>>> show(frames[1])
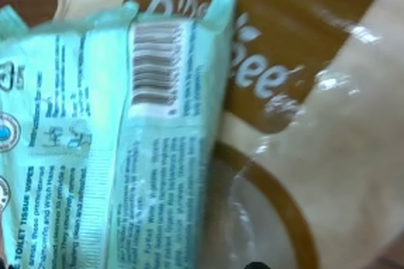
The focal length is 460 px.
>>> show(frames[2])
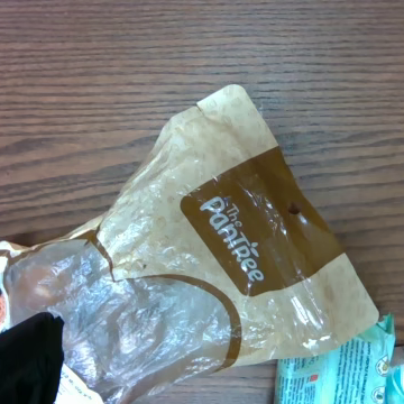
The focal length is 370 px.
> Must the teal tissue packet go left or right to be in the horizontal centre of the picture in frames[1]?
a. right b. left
a. right
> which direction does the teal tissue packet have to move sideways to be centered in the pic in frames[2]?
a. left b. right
a. left
